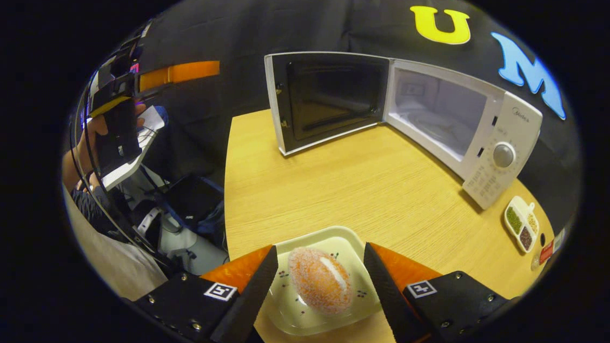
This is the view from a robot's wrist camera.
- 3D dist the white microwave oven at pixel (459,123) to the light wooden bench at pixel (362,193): 38 cm.
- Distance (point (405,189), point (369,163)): 10 cm.
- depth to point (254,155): 39 cm.
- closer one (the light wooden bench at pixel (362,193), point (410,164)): The light wooden bench at pixel (362,193).
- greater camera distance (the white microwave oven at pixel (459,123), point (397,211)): The white microwave oven at pixel (459,123).
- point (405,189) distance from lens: 27 cm.
